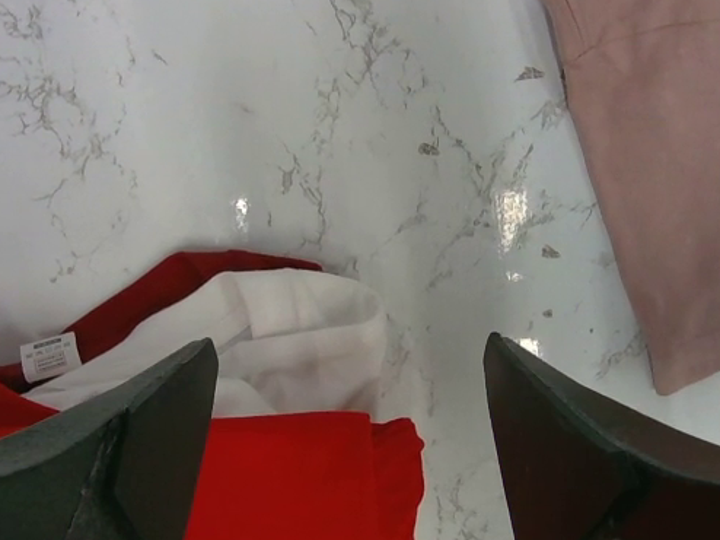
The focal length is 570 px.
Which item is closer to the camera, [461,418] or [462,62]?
[462,62]

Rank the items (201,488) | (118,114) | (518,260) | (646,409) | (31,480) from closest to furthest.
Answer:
(31,480)
(201,488)
(118,114)
(518,260)
(646,409)

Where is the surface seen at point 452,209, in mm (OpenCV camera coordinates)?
(48, -31, 297)

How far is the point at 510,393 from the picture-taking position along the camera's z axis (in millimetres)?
125

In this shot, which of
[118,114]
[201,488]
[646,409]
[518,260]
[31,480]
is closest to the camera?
[31,480]

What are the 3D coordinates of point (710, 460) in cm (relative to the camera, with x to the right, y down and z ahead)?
(4.5, 2.5, 7.3)

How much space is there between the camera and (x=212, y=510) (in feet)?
0.706

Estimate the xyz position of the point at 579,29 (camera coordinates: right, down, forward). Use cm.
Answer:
(10.8, -11.8, 28.2)

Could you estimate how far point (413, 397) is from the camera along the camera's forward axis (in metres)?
0.314

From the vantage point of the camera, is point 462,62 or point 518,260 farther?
point 518,260

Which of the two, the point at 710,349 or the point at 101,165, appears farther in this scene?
the point at 710,349

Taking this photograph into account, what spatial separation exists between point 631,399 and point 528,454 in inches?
9.79

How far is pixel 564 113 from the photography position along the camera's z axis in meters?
0.293

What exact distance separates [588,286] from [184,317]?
8.33 inches

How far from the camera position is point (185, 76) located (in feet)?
0.899

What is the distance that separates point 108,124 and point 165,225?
5.5 centimetres

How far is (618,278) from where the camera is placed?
12.25 inches

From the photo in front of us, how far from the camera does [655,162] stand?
0.300 meters

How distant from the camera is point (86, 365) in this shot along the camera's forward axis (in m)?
0.271

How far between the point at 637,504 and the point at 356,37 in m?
0.254

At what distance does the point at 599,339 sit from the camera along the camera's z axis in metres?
0.317

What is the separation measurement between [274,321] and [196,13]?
15.0 centimetres

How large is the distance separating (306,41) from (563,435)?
23.5 centimetres
